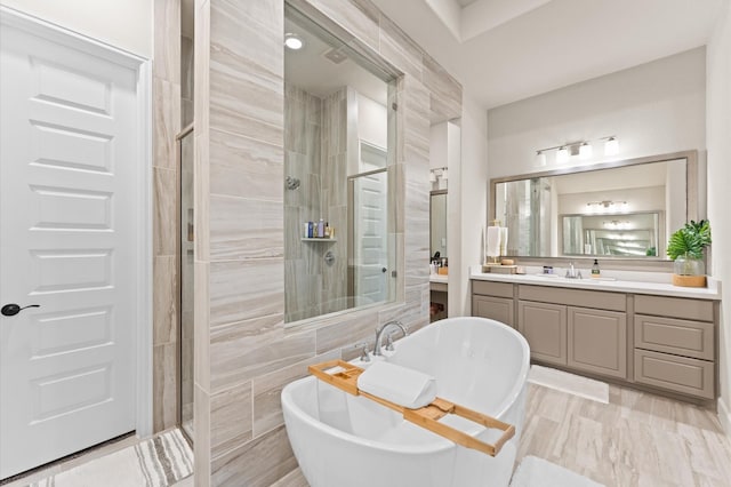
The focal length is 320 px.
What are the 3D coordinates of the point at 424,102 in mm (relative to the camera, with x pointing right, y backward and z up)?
(466, -2533, 1117)

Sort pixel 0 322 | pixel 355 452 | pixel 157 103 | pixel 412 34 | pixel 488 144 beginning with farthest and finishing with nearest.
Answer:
pixel 488 144
pixel 412 34
pixel 157 103
pixel 0 322
pixel 355 452

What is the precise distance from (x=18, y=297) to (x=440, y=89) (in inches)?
123

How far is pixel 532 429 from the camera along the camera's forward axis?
2.05 metres

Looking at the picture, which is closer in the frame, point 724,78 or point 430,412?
point 430,412

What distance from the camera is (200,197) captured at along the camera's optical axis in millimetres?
1279

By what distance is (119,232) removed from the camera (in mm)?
1907

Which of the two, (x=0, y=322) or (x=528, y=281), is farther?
(x=528, y=281)

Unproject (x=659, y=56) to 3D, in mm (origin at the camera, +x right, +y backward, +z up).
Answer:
(2506, -2725, 1591)

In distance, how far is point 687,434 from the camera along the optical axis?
199 cm

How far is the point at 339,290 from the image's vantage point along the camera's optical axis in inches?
80.1

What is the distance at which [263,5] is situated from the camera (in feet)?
4.64

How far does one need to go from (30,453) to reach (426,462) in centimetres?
208

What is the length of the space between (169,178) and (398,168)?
1518mm

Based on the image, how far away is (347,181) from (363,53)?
0.84 metres

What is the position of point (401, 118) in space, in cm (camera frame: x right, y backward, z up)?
(26, -233, 91)

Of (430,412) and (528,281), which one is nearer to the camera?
(430,412)

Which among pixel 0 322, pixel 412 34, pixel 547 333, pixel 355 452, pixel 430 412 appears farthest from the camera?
pixel 547 333

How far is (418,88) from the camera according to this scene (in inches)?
98.0

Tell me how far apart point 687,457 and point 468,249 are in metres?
2.04

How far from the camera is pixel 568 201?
3.25 m

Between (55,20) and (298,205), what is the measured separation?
1.55 metres

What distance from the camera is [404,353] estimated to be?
1912 millimetres
